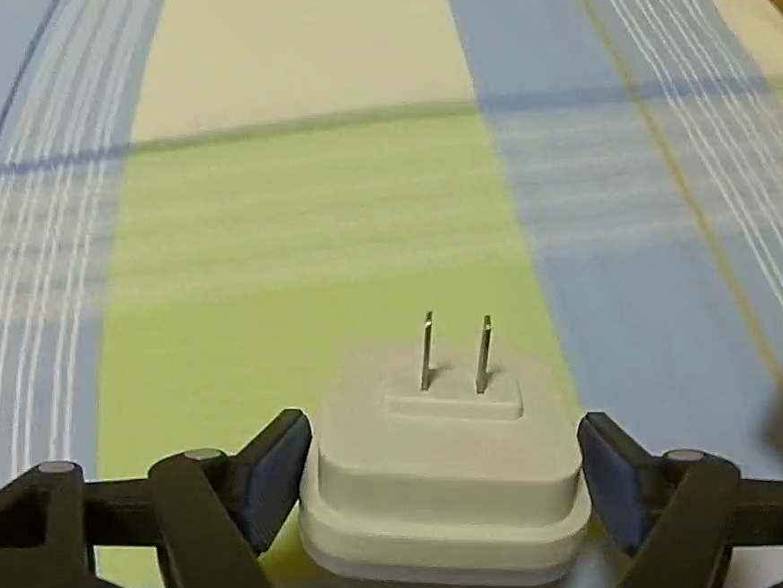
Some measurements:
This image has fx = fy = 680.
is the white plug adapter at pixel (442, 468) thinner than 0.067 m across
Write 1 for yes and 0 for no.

1

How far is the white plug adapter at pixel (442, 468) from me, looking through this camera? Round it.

0.12 m

